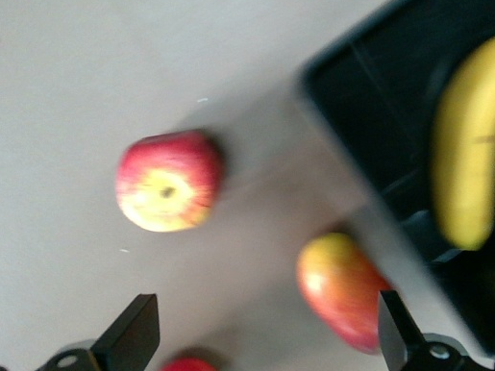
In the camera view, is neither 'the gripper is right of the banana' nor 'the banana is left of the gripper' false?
no

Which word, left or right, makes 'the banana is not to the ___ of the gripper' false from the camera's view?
right

